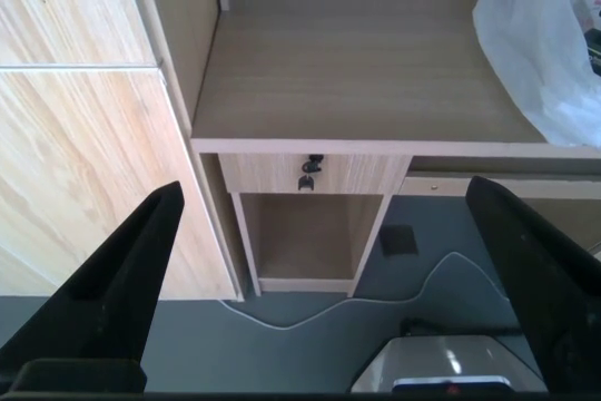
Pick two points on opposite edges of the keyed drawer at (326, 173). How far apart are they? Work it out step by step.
Physical size ≈ 29.2 cm
Opposite edges: (224, 173), (404, 173)
Size in the image = 404 - 224 = 180 px
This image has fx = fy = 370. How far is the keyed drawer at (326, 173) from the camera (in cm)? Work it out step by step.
Distance from the camera = focal length · physical size / size in the image = 370 · 29.2 / 180 = 60.0 cm
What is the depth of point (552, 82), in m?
0.468
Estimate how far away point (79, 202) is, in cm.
63.8
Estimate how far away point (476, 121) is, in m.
0.534
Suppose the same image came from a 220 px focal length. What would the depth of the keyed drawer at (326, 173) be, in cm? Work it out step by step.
Distance from the camera = focal length · physical size / size in the image = 220 · 29.2 / 180 = 35.7 cm
